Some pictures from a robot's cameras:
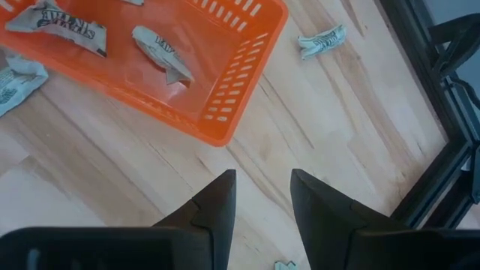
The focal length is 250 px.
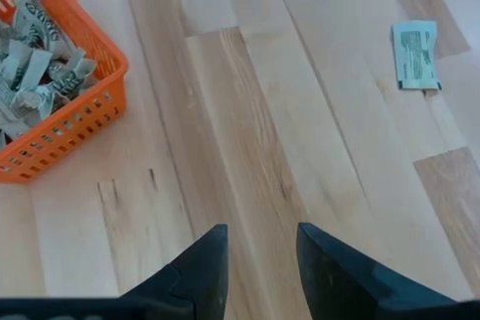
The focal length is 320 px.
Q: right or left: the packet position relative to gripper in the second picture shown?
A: Right.
